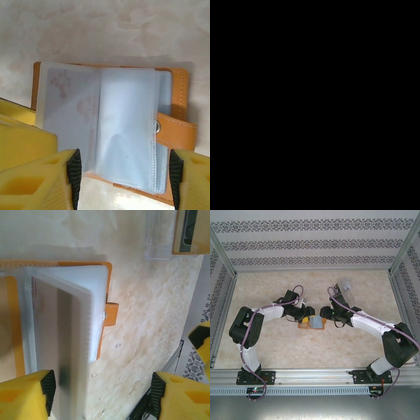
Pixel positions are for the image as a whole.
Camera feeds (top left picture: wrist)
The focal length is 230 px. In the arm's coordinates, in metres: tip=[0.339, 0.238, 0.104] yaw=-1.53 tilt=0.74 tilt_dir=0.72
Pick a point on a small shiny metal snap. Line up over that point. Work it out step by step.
Small shiny metal snap: at (158, 127)
Going straight down, the gripper lands at: (178, 134)
Error right in the image ≈ -0.016 m
Error up in the image ≈ 0.004 m
Image right, in the arm's axes = (cos(yaw), sin(yaw)) = (cos(-1.53), sin(-1.53)) = (0.041, -0.999)
Image up, in the arm's axes = (-sin(yaw), cos(yaw)) = (0.999, 0.041)
Move = error right * image right + error up * image up = -0.016 * (0.041, -0.999) + 0.004 * (0.999, 0.041) = (0.003, 0.016) m
Goal = tip + move = (0.339, 0.238) + (0.003, 0.016) = (0.342, 0.254) m
Distance to move = sqrt(0.003^2 + 0.016^2) = 0.016 m
Lined up already (within 0.02 m)? 0.016 < 0.02, so yes
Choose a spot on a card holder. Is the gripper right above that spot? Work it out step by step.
Card holder: at (181, 89)
Going straight down, the gripper lands at: (178, 134)
Error right in the image ≈ 0.000 m
Error up in the image ≈ 0.032 m
Image right, in the arm's axes = (cos(yaw), sin(yaw)) = (cos(-1.53), sin(-1.53)) = (0.041, -0.999)
Image up, in the arm's axes = (-sin(yaw), cos(yaw)) = (0.999, 0.041)
Move = error right * image right + error up * image up = 0.000 * (0.041, -0.999) + 0.032 * (0.999, 0.041) = (0.032, 0.001) m
Goal = tip + move = (0.339, 0.238) + (0.032, 0.001) = (0.371, 0.239) m
Distance to move = sqrt(0.032^2 + 0.001^2) = 0.032 m
Lined up (within 0.02 m)? 0.032 >= 0.02, so no
